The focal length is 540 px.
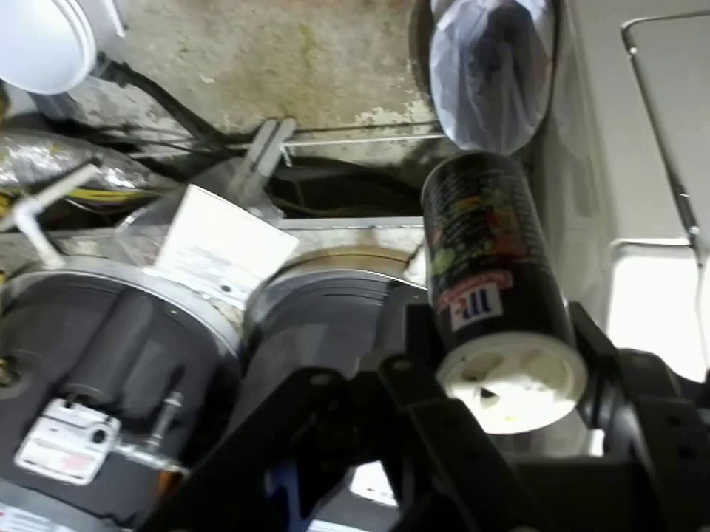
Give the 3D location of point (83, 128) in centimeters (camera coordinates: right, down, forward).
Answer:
(-69.1, -35.1, 145.1)

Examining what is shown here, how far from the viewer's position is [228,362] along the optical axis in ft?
4.229

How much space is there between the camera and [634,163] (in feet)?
1.482

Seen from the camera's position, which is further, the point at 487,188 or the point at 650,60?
the point at 650,60

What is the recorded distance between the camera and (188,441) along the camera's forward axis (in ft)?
3.735

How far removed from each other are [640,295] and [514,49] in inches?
29.97

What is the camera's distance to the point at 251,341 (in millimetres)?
1219

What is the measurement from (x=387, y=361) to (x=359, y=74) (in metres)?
1.158

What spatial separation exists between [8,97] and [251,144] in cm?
54.3

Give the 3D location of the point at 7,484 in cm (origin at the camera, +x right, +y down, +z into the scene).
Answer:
(-55.2, 35.0, 91.1)

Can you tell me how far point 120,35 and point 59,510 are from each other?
0.938m

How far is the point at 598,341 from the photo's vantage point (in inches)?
5.28

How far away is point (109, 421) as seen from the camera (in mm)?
957

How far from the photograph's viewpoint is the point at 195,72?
1298mm

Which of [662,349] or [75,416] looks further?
[75,416]

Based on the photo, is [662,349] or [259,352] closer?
[662,349]

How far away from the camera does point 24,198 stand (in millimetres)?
1216
